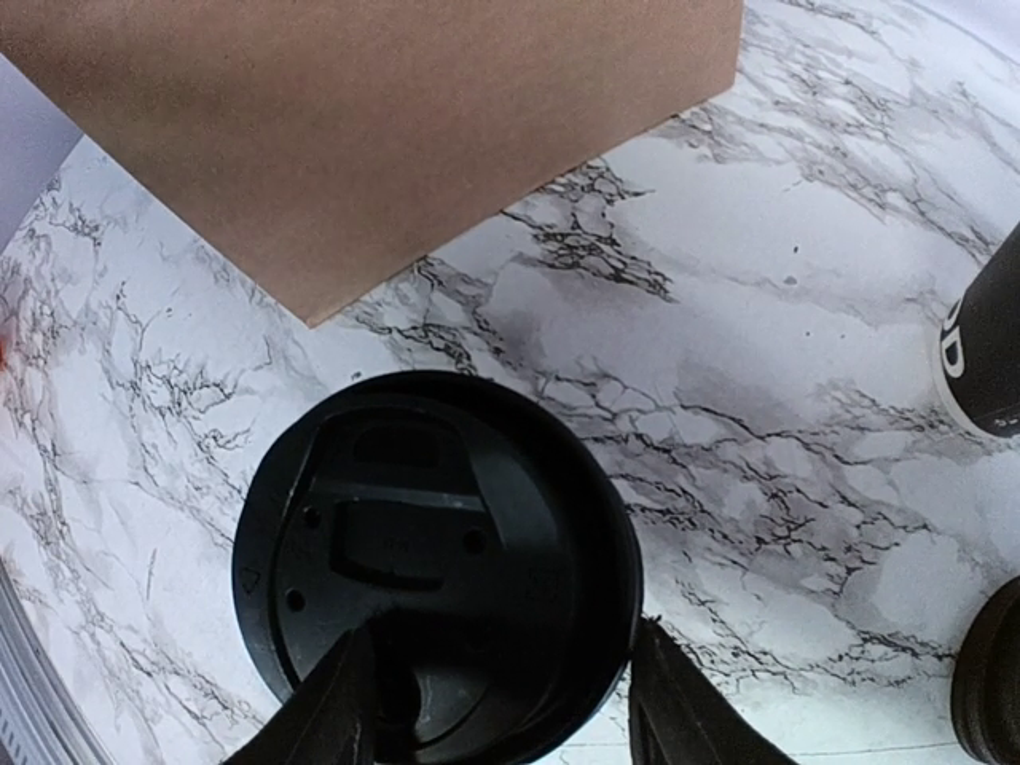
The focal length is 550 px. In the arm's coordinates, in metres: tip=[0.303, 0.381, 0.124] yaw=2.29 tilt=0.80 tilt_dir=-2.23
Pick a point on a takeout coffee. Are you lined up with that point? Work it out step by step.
Takeout coffee: pixel (478, 478)
Going straight down, the gripper lands at: (503, 656)
Gap right in the picture ≈ -0.002 m
Gap up in the picture ≈ 0.034 m
Picture right, in the arm's axes = (cos(yaw), sin(yaw)) = (cos(2.29), sin(2.29)) = (-0.659, 0.752)
Picture up, in the arm's axes = (-sin(yaw), cos(yaw)) = (-0.752, -0.659)
Move = gap right * picture right + gap up * picture up = -0.002 * (-0.659, 0.752) + 0.034 * (-0.752, -0.659) = (-0.024, -0.024) m
Goal = tip + move = (0.303, 0.381) + (-0.024, -0.024) = (0.279, 0.357) m
Distance to move = sqrt((-0.024)^2 + (-0.024)^2) = 0.034 m
Lined up (within 0.02 m)? 0.034 >= 0.02, so no
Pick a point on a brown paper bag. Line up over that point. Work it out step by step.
Brown paper bag: pixel (367, 128)
Going straight down, the gripper lands at: (503, 656)
Gap right in the picture ≈ -0.054 m
Gap up in the picture ≈ 0.169 m
Picture right, in the arm's axes = (cos(yaw), sin(yaw)) = (cos(2.29), sin(2.29)) = (-0.659, 0.752)
Picture up, in the arm's axes = (-sin(yaw), cos(yaw)) = (-0.752, -0.659)
Move = gap right * picture right + gap up * picture up = -0.054 * (-0.659, 0.752) + 0.169 * (-0.752, -0.659) = (-0.092, -0.152) m
Goal = tip + move = (0.303, 0.381) + (-0.092, -0.152) = (0.211, 0.229) m
Distance to move = sqrt((-0.092)^2 + (-0.152)^2) = 0.178 m
Lined up to begin with (within 0.02 m)? 0.178 >= 0.02, so no
